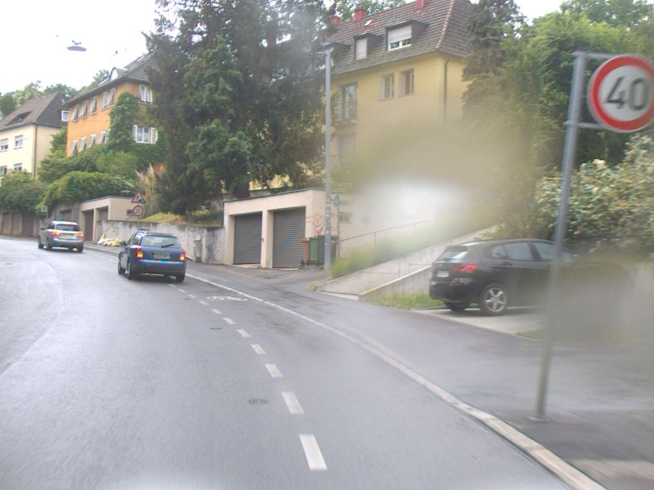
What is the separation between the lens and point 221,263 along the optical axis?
127ft

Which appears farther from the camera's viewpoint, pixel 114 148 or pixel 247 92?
pixel 114 148

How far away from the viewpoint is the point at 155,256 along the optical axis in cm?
2607

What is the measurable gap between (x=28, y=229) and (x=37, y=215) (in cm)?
296

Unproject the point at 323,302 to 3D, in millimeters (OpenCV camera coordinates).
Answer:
(-90, 1292, 20802)

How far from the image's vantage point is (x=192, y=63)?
139 feet

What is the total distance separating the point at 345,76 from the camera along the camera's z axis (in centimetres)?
5154

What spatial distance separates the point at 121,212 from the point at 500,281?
1857 inches

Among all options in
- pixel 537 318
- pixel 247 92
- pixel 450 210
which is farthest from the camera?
pixel 247 92

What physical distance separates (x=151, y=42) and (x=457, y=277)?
33.4 metres

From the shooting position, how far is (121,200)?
61.0 m

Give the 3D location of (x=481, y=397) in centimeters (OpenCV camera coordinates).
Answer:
(150, 141, 852)

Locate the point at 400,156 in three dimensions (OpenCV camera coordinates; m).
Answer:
(4.03, -4.60, 47.90)

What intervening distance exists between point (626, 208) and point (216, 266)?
66.1 ft

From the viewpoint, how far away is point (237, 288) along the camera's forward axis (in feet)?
82.6

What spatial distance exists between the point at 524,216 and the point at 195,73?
81.7 feet

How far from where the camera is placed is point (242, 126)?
4426 centimetres

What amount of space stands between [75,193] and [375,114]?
27.2 meters

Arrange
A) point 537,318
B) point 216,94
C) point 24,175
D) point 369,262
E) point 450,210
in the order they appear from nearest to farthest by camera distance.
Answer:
point 537,318, point 369,262, point 450,210, point 216,94, point 24,175

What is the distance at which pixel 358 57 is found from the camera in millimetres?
52589

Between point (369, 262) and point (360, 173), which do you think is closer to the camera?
point (369, 262)

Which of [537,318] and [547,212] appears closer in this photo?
[537,318]

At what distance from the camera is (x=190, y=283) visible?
1056 inches
